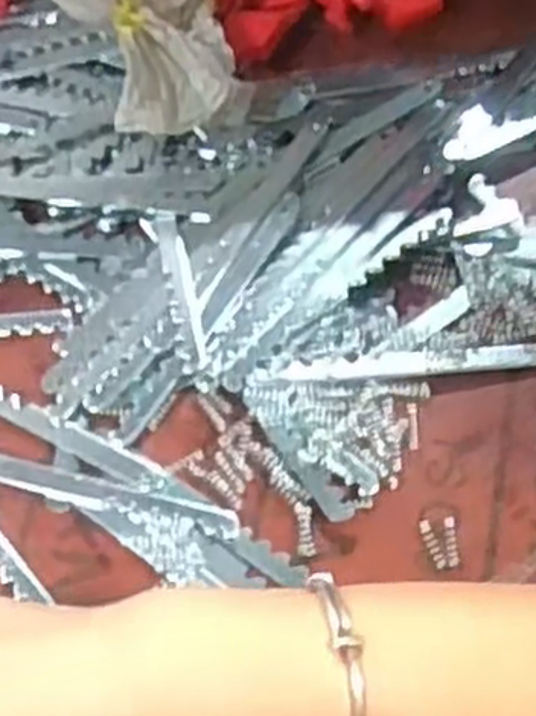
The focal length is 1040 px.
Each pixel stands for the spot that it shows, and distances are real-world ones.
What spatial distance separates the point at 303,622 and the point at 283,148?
30.3 cm

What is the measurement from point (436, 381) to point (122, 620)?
21.3 centimetres

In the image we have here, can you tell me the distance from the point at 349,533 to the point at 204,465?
77mm

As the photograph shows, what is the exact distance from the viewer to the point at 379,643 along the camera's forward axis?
1.017 ft

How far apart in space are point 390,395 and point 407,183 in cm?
11.5

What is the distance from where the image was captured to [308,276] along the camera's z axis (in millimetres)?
514

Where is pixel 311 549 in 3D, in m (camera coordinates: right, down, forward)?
(0.019, 0.086, 0.462)

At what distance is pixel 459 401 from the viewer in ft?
1.586

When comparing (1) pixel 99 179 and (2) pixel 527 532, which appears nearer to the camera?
(2) pixel 527 532

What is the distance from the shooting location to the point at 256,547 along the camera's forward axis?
18.40 inches

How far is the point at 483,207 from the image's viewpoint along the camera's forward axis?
52.1cm

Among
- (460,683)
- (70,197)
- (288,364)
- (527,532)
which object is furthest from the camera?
(70,197)

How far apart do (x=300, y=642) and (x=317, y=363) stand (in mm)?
204

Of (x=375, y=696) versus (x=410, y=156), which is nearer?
(x=375, y=696)

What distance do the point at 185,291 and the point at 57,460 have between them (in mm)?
102

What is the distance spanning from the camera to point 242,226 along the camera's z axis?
53.3 centimetres

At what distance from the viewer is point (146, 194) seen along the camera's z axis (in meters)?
0.564

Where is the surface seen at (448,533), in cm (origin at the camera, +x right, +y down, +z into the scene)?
(8.1, 7.9, 45.6)

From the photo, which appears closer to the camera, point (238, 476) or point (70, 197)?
point (238, 476)

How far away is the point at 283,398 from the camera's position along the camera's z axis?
1.610 feet

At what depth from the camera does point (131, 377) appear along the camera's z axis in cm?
51.5

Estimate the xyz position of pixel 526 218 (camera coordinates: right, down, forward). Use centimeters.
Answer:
(13.1, -7.0, 52.3)

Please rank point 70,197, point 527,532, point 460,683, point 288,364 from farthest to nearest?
point 70,197 > point 288,364 > point 527,532 > point 460,683
